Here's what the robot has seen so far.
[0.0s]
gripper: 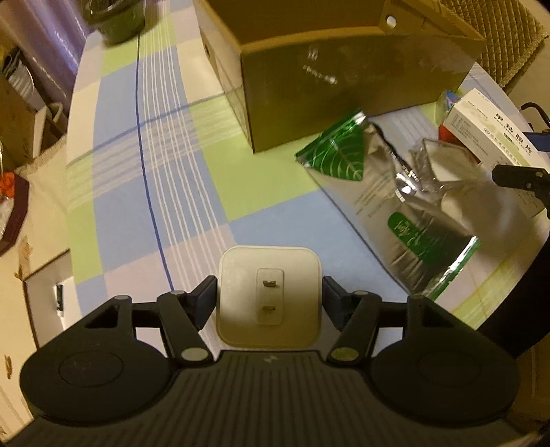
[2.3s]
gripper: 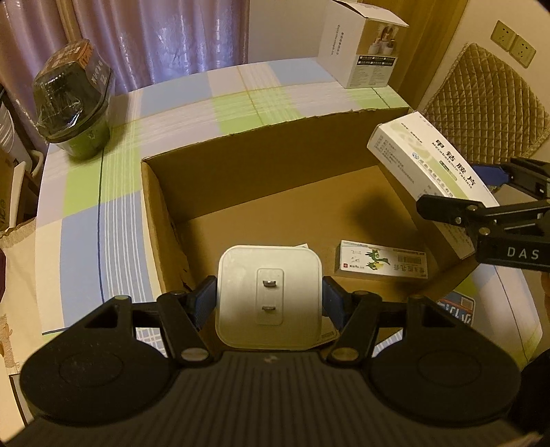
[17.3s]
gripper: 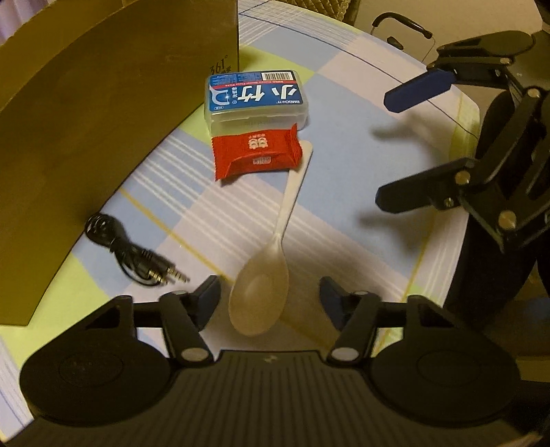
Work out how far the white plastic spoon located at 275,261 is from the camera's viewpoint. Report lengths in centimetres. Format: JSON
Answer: {"estimate_cm": 16.6}
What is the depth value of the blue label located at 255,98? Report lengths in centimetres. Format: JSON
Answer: {"estimate_cm": 17.4}
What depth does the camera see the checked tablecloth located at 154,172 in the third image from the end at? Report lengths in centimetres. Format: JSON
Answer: {"estimate_cm": 24.1}
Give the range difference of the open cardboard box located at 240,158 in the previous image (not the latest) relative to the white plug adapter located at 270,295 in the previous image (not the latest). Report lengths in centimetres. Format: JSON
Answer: {"estimate_cm": 12.5}
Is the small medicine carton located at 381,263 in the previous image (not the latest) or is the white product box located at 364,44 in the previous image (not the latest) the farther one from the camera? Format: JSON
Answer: {"estimate": "white product box"}
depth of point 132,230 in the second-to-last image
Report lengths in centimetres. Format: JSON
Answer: {"estimate_cm": 29.3}
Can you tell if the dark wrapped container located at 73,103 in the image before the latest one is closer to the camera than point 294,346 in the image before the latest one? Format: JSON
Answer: {"estimate": false}
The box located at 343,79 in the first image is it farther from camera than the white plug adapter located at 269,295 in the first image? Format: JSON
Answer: {"estimate": true}
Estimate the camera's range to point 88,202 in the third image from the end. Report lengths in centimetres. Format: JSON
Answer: {"estimate_cm": 23.1}
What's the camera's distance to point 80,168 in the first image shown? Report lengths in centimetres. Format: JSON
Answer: {"estimate_cm": 24.5}
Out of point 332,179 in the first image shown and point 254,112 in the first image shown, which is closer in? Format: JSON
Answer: {"estimate": "point 254,112 in the first image shown"}
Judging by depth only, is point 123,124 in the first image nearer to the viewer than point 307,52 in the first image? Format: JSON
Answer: {"estimate": false}
